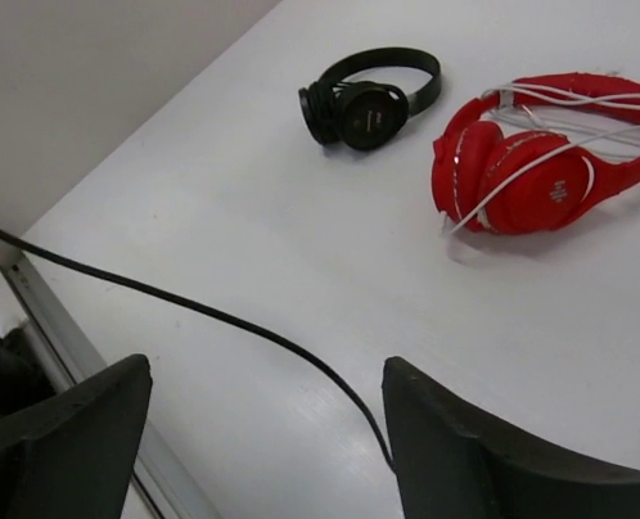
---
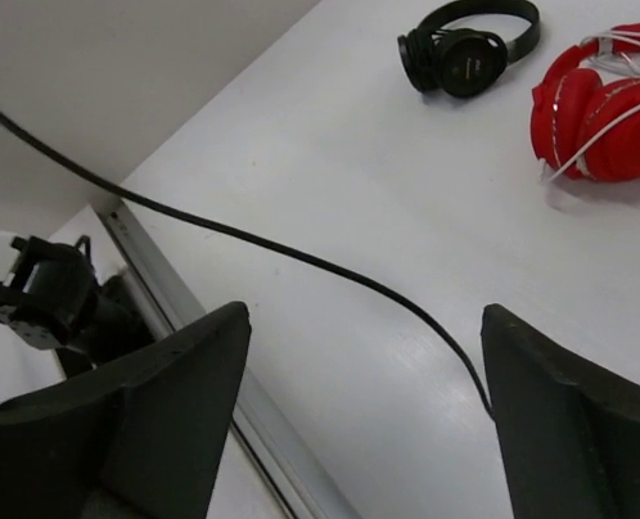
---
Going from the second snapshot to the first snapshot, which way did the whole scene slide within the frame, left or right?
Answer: left
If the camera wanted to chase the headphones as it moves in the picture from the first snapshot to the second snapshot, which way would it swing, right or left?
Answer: right
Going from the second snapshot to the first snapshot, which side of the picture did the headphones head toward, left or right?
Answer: left
